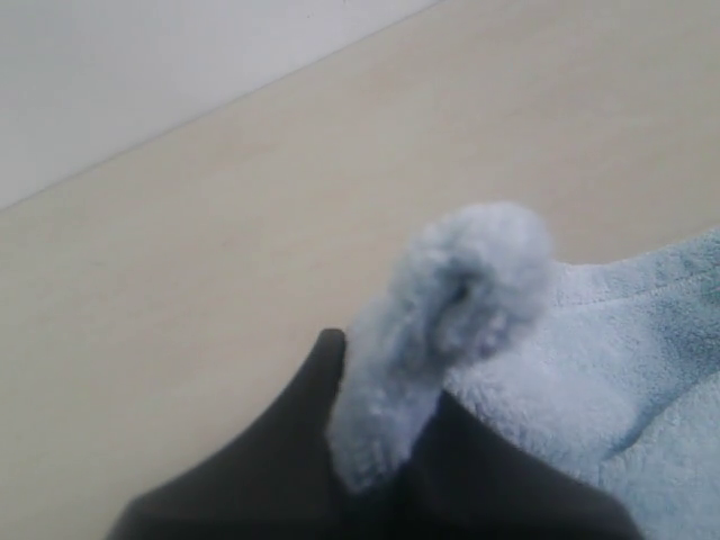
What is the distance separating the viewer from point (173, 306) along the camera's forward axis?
435 millimetres

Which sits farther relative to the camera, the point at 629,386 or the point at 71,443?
the point at 71,443

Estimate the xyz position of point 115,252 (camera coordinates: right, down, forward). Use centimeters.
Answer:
(-22.0, 0.7, 50.6)

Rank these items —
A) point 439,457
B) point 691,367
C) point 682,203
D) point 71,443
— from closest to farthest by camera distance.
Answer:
point 439,457 → point 691,367 → point 682,203 → point 71,443

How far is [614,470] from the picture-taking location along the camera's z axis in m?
0.243

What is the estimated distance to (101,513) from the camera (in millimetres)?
350

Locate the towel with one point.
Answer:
(450, 305)

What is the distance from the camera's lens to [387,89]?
492 mm

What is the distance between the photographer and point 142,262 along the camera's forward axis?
48.3 centimetres

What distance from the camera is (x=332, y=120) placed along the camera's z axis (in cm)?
49.6

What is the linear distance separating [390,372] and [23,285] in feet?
1.790

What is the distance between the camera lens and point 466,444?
0.233ft

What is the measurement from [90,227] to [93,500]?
27.6 centimetres

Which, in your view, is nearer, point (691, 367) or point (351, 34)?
point (691, 367)

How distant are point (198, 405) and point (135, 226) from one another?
0.219 meters

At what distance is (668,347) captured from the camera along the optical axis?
0.266m

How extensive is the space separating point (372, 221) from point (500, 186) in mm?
93

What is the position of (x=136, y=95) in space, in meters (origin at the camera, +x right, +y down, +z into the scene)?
(-0.213, -0.144, 0.537)
